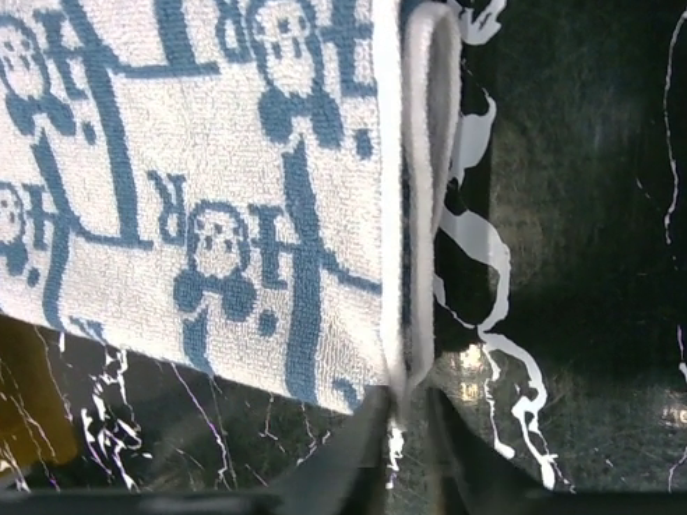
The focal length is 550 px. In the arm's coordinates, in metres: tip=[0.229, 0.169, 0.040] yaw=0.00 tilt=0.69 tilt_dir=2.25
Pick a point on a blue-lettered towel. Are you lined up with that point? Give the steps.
Blue-lettered towel: pixel (189, 159)
Spot straight below the gripper: (413, 395)
Gap right in the picture ≈ -0.078 m
Gap up in the picture ≈ 0.061 m
Picture right, in the arm's axes = (cos(yaw), sin(yaw)) = (cos(0.00), sin(0.00)) = (1.000, 0.000)
Picture up, in the arm's axes = (-sin(yaw), cos(yaw)) = (0.000, 1.000)
Move = gap right · picture right + gap up · picture up = -0.078 · (1.000, 0.000) + 0.061 · (0.000, 1.000) = (-0.078, 0.061) m
Target = tip + move = (0.229, 0.169) + (-0.078, 0.061) = (0.151, 0.230) m
Distance to move = √((-0.078)² + 0.061²) = 0.099 m
Lined up (within 0.02 m)? 0.099 ≥ 0.02, so no
